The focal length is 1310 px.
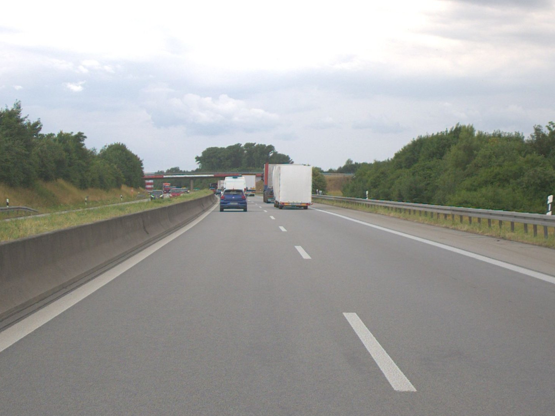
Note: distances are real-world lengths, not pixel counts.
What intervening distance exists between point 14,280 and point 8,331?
89.9 inches

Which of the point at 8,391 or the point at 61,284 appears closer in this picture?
the point at 8,391

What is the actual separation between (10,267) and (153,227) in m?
20.3

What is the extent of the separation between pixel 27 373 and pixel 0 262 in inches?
180

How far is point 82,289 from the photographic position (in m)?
19.2

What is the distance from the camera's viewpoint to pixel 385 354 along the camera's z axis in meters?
12.0

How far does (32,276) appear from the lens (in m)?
16.9

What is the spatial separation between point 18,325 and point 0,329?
46 centimetres

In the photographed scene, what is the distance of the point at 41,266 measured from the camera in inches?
699

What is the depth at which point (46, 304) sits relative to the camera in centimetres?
1655

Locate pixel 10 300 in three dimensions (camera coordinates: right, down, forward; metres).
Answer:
(-3.10, 1.06, 15.21)

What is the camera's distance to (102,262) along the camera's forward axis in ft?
76.6

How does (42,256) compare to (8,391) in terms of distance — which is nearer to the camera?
(8,391)

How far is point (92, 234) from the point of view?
23469mm

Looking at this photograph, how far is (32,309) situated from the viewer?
52.6 feet

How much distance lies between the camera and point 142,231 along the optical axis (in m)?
32.4

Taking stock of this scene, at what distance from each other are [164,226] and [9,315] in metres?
24.7

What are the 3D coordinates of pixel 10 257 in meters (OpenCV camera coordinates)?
(-3.21, 0.59, 15.82)

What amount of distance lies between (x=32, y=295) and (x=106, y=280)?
4722 millimetres

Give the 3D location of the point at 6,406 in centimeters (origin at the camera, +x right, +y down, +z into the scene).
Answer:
(-186, 136, 903)
